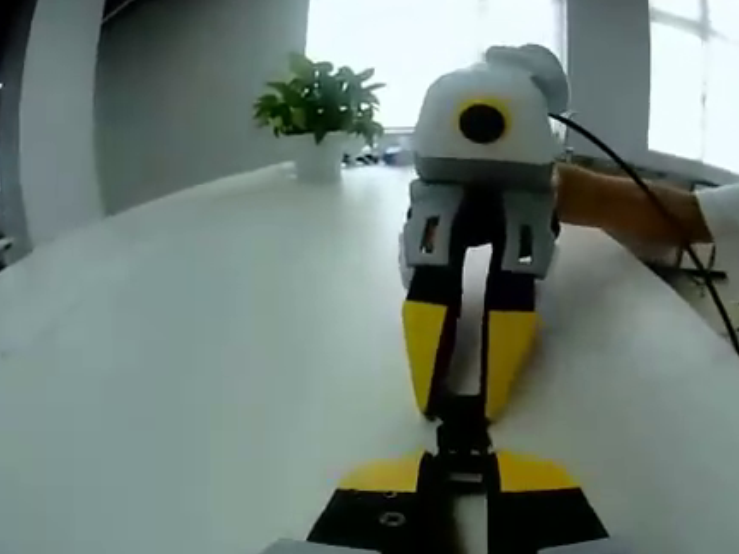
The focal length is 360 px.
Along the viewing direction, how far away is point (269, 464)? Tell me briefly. I'd estimate 12.2 cm.
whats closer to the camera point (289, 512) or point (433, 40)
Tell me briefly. Point (289, 512) is closest.
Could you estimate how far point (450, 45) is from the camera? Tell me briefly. Maybe 199.4 cm.
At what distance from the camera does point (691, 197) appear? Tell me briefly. It's about 23.4 cm away.
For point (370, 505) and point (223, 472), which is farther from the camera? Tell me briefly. My answer is point (223, 472).
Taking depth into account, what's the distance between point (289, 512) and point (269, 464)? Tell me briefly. Around 2.4 cm.
